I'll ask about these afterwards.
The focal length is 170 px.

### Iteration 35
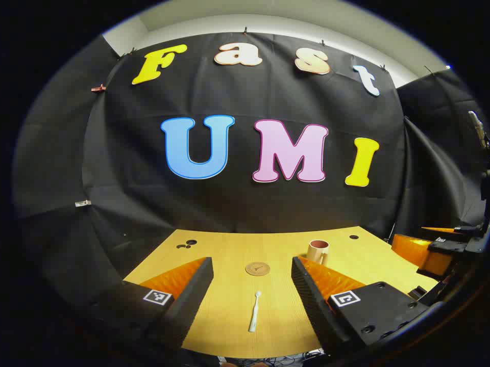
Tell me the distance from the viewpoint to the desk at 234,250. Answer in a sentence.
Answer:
The photo places the desk at 234,250 at a depth of 654 millimetres.
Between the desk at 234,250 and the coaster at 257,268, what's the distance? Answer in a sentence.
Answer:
The Euclidean distance from the desk at 234,250 to the coaster at 257,268 measures 165 millimetres.
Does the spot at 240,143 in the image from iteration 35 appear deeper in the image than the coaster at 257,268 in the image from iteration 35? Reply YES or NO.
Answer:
YES.

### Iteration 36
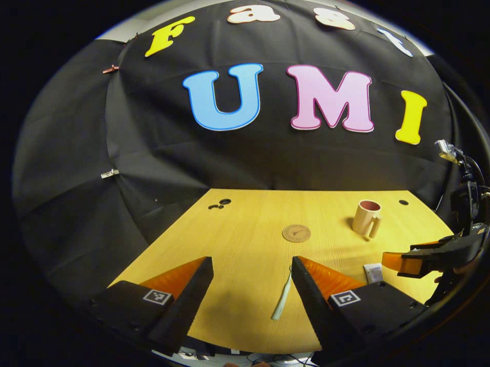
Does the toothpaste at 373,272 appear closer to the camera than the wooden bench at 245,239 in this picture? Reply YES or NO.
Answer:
YES.
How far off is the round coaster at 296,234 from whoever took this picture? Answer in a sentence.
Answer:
The distance from the camera to the round coaster at 296,234 is 457 millimetres.

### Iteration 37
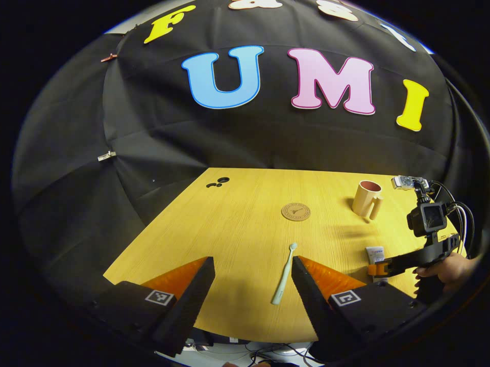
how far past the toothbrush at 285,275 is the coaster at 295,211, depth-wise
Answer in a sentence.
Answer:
Seen from the camera, the coaster at 295,211 lies further off than the toothbrush at 285,275 by about 197 millimetres.

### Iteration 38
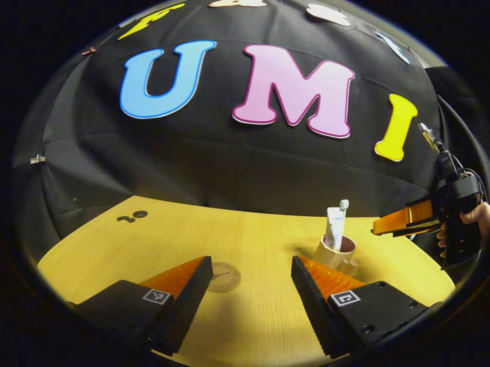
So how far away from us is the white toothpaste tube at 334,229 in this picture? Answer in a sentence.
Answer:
The white toothpaste tube at 334,229 is at a depth of 262 millimetres.
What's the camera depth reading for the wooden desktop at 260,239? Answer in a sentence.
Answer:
From the viewpoint of this photo, the wooden desktop at 260,239 is 400 millimetres away.
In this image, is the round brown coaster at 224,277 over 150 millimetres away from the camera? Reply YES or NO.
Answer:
YES.
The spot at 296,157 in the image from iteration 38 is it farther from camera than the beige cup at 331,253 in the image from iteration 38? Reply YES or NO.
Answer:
YES.

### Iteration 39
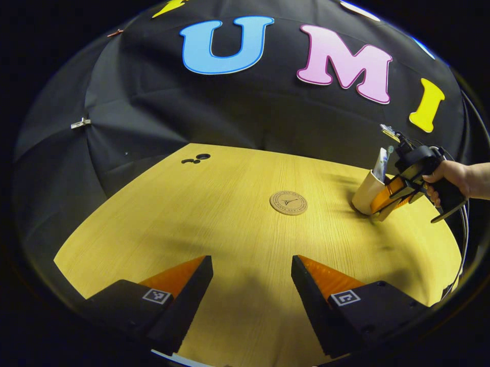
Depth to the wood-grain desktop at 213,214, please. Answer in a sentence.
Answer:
The wood-grain desktop at 213,214 has a depth from the camera of 316 millimetres.
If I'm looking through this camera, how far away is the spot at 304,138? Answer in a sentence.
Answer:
The scene depth at the spot at 304,138 is 556 millimetres.

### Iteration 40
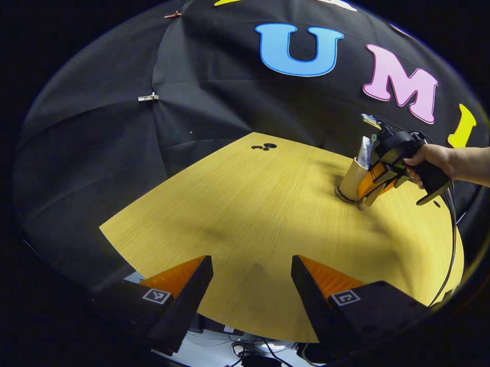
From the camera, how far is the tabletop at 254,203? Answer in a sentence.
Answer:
The camera's distance to the tabletop at 254,203 comes out to 331 millimetres.
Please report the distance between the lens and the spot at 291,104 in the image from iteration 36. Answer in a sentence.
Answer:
The spot at 291,104 in the image from iteration 36 appears at a camera distance of 522 millimetres.
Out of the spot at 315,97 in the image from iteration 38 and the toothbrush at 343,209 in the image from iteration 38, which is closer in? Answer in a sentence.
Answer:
Comparing how far the spot at 315,97 in the image from iteration 38 and the toothbrush at 343,209 in the image from iteration 38 are from the camera, the nearer is the toothbrush at 343,209 in the image from iteration 38.
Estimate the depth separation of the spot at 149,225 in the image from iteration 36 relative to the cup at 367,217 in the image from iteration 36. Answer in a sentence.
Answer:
The difference in camera distance, the spot at 149,225 in the image from iteration 36 minus the cup at 367,217 in the image from iteration 36, is 331 millimetres.
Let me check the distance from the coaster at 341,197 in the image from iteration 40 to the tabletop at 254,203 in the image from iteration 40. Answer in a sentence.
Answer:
The distance from the coaster at 341,197 in the image from iteration 40 to the tabletop at 254,203 in the image from iteration 40 is 222 millimetres.
